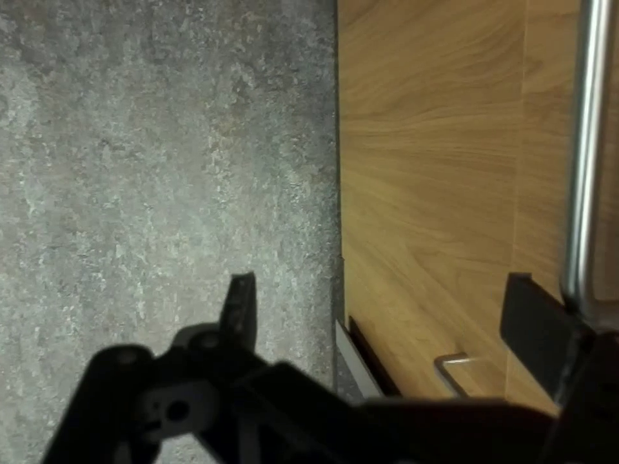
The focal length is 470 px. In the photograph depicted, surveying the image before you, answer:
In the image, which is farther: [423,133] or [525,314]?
[423,133]

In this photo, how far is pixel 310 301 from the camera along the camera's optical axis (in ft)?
3.161

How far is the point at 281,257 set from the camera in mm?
933

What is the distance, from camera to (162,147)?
0.851 m

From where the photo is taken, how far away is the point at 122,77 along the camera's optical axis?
0.816 metres

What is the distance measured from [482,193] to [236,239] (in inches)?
24.58

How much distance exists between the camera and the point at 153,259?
2.925ft

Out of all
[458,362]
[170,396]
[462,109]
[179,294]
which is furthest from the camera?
[179,294]

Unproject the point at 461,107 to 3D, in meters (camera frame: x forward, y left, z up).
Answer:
(0.370, -0.117, 0.096)

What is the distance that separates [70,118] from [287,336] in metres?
0.581

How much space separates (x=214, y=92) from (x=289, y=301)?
0.429 meters

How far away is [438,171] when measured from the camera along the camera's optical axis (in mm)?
416

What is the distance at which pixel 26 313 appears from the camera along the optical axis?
87.3cm

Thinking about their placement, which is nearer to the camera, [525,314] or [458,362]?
[525,314]

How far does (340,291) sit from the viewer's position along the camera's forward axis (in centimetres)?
97.0

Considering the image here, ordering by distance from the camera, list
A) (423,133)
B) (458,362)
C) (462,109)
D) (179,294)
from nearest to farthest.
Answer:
(462,109) → (458,362) → (423,133) → (179,294)

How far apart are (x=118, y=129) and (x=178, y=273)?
0.287 meters

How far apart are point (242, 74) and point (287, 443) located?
83.9 cm

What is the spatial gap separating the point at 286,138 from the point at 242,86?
0.122 metres

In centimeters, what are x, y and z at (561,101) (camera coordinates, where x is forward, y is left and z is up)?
(26.1, -13.5, 7.0)

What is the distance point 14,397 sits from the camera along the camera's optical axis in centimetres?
90.2

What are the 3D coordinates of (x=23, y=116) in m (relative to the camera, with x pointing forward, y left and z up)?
(0.801, 0.497, 0.201)

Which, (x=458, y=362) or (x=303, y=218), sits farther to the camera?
(x=303, y=218)
